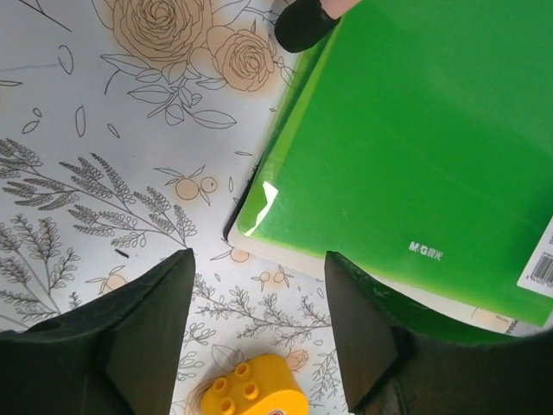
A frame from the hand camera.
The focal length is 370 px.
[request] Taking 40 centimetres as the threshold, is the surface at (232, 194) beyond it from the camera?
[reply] no
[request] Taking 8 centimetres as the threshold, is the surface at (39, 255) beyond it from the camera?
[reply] yes
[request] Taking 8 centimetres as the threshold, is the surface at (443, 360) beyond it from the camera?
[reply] no
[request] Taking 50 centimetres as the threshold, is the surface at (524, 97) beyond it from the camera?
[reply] no
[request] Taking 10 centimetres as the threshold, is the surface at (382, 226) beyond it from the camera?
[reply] yes
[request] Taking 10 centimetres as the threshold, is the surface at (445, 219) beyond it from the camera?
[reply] yes
